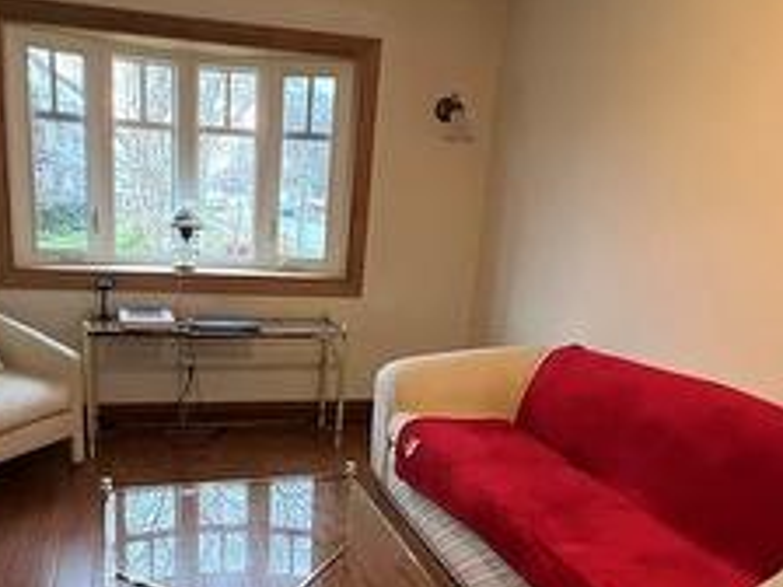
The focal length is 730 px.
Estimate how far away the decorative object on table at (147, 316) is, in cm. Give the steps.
Edge pixels: (116, 317), (176, 317)
Real size: about 29.4 cm
Size in the image = 176 - 116 = 60 px
Distance = focal length * real size / size in the image = 730 * 29.4 / 60 = 357.7 cm
